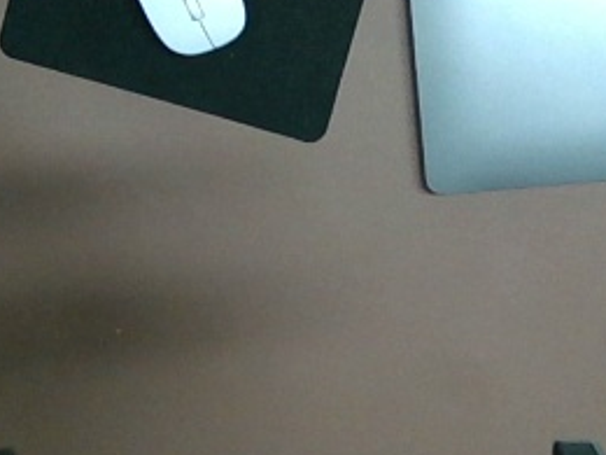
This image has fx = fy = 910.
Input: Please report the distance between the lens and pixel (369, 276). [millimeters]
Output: 571 mm
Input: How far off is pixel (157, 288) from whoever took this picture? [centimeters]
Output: 58.3 cm
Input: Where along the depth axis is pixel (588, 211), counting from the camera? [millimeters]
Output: 550 mm
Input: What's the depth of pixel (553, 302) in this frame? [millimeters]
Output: 567 mm
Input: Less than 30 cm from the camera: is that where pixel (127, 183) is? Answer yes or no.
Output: no
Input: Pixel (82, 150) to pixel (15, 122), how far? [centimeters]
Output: 4.5 cm
